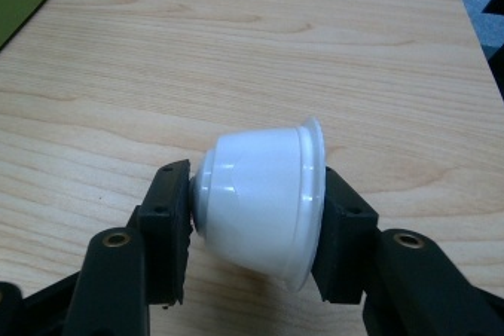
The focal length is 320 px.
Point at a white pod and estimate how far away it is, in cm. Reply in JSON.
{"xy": [257, 185], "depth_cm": 8.2}
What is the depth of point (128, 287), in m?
0.06
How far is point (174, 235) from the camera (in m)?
0.07
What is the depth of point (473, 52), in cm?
19.8
